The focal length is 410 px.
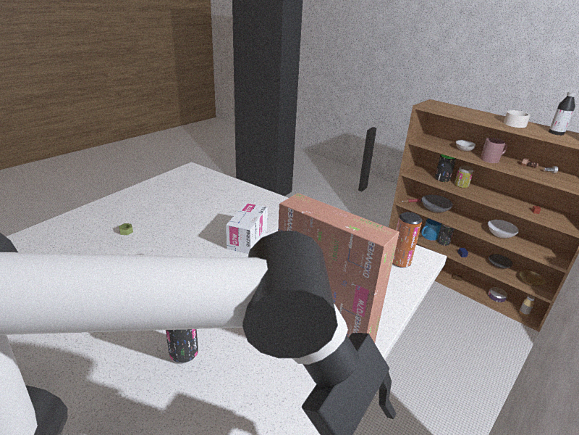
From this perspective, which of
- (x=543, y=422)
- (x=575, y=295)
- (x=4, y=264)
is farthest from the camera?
(x=575, y=295)

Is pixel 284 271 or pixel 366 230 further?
pixel 366 230

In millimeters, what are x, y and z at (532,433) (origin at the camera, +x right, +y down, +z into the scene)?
(393, 348, 663)

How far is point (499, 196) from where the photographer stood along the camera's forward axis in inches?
76.41

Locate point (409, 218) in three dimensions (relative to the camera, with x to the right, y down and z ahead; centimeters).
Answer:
(28.3, 0.3, 96.8)

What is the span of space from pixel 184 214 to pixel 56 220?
1.135 ft

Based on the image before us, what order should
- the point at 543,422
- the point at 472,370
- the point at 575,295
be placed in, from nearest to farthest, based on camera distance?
the point at 543,422 < the point at 575,295 < the point at 472,370

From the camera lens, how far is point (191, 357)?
2.438 ft

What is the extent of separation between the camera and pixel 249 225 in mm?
1020

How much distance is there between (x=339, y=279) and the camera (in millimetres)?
666

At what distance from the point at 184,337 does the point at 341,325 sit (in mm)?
367

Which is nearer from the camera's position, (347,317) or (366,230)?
(366,230)

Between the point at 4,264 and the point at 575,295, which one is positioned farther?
the point at 575,295

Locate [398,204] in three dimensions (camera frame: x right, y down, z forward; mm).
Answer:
(587, -72, 2209)

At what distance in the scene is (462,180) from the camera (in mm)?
1982

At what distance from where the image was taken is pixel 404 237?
977 mm

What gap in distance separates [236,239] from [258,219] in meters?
0.076

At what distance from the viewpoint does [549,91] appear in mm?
2357

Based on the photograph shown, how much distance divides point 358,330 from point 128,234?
69.3 centimetres

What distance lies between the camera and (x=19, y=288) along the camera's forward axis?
1.124ft

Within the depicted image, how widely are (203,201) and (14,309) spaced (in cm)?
93.4

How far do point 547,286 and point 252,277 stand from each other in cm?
199.3

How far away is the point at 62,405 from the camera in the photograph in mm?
511
